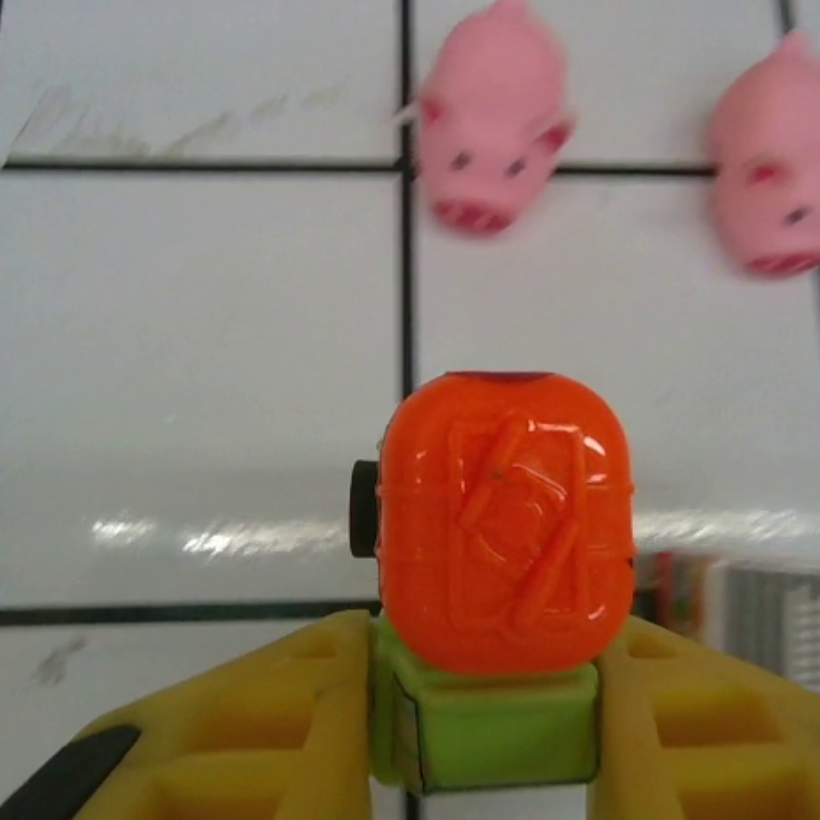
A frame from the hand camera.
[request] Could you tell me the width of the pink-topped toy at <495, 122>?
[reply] Maybe 33 millimetres.
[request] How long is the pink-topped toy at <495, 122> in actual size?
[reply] I'd put the pink-topped toy at <495, 122> at 48 millimetres.
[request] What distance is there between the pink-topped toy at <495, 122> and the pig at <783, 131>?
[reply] It comes to 61 millimetres.
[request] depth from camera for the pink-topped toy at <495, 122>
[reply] Somewhere near 142 millimetres.
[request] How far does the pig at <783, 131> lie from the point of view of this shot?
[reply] Depth: 146 millimetres.
